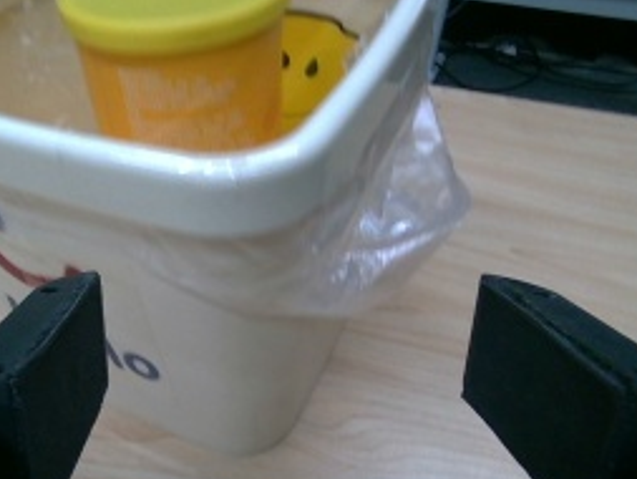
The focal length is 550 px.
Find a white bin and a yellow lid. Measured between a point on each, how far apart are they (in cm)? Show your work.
White bin: at (54, 197), depth ≈ 13.8 cm
Yellow lid: at (124, 18), depth ≈ 14.6 cm
Gap across the image ≈ 5.2 cm
Depth gap = 14.6 - 13.8 = 0.8 cm
Total distance = √(gap across the image² + depth gap²) = √(5.2² + 0.8²) = 5.3 cm
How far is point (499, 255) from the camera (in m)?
0.299
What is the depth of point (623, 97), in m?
1.587
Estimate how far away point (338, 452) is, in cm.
22.6
